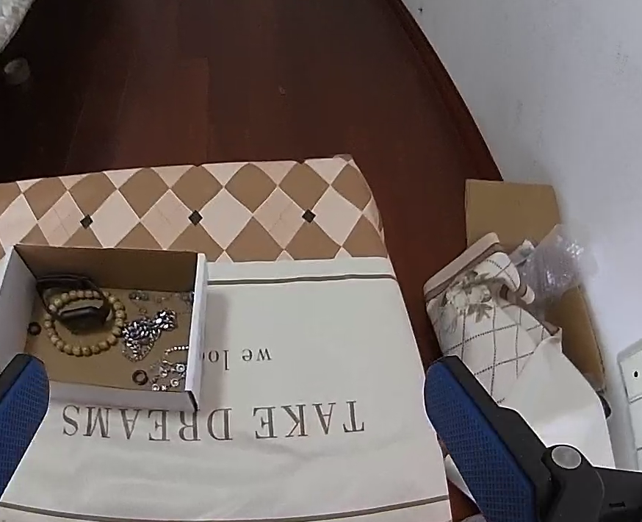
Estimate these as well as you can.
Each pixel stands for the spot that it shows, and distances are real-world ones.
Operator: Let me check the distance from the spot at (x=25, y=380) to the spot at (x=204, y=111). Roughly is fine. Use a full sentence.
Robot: The distance separating the spot at (x=25, y=380) and the spot at (x=204, y=111) is roughly 48in.
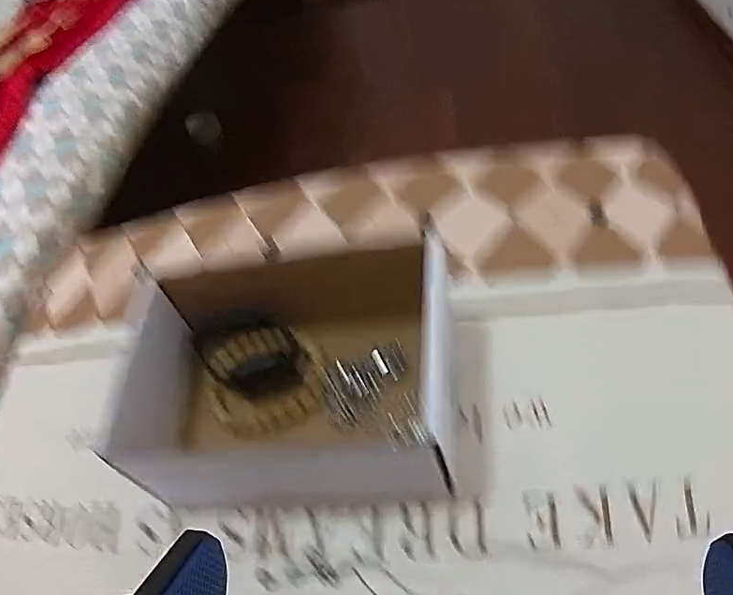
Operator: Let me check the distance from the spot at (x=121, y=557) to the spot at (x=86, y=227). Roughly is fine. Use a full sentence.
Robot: The distance separating the spot at (x=121, y=557) and the spot at (x=86, y=227) is roughly 19in.
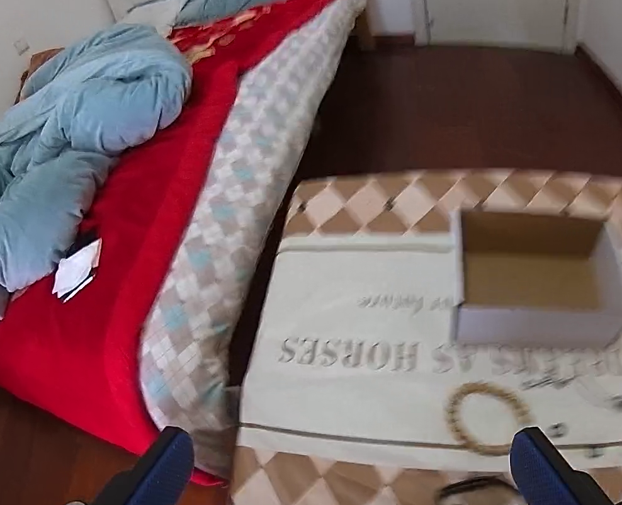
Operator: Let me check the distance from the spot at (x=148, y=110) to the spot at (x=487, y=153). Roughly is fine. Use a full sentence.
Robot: The distance separating the spot at (x=148, y=110) and the spot at (x=487, y=153) is roughly 41in.
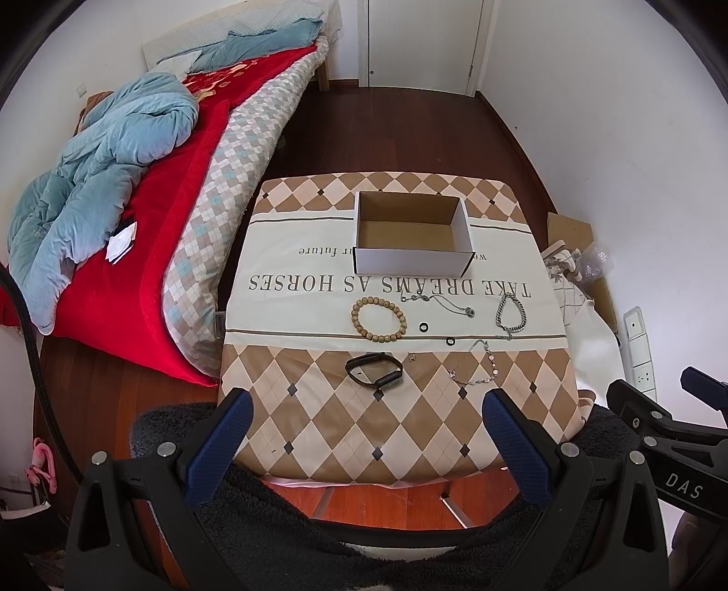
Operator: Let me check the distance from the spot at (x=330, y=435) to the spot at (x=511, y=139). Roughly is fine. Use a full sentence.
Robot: The distance separating the spot at (x=330, y=435) and the spot at (x=511, y=139) is roughly 73in.
